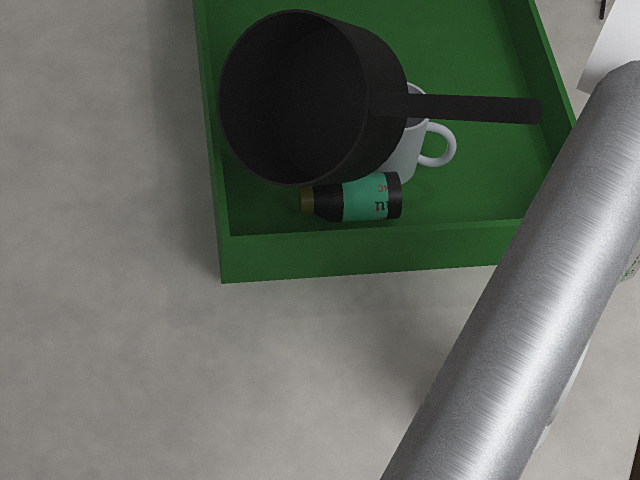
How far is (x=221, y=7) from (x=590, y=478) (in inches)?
27.77

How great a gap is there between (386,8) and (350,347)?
19.13 inches

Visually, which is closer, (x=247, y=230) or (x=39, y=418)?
(x=39, y=418)

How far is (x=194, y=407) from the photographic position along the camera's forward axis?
1.01m

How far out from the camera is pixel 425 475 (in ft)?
1.88

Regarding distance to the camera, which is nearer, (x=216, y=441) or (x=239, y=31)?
(x=216, y=441)

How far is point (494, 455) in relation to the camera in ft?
1.89

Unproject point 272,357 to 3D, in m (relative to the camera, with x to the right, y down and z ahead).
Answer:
(-0.047, 0.116, 1.051)

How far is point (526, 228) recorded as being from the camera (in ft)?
2.10

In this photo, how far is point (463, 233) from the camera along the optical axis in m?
1.08

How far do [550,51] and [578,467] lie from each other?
1.576 feet

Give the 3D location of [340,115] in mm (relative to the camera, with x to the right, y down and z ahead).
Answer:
(21, -129, 1097)

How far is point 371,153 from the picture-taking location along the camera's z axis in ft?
3.38

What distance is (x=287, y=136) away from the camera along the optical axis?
112.9 centimetres

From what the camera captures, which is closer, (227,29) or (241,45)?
(241,45)

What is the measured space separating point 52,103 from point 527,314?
0.76 meters

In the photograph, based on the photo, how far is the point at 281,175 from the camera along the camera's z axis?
107.4 centimetres
